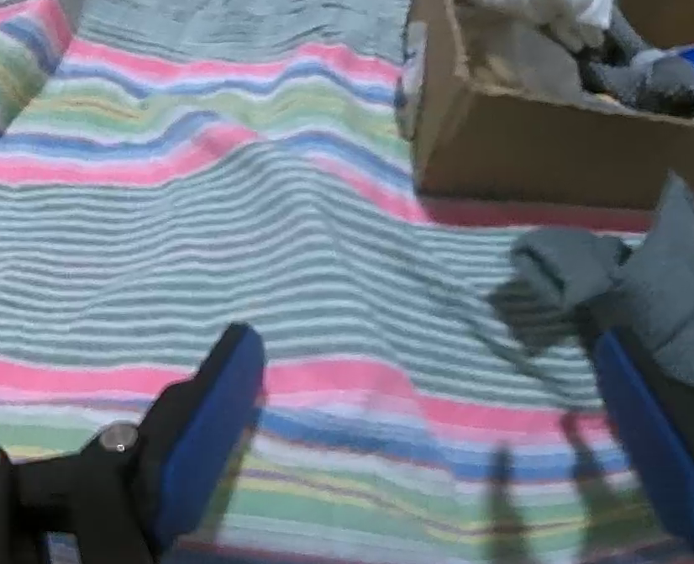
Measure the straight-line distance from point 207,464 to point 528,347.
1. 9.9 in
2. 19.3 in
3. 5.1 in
3.
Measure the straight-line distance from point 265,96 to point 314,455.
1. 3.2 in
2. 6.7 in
2.
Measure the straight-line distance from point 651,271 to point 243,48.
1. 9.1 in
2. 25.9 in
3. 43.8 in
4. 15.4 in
1.
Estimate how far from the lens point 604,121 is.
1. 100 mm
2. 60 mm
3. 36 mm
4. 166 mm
4.
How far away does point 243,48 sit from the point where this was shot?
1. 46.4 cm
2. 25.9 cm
2.
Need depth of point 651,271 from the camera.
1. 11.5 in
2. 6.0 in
2.
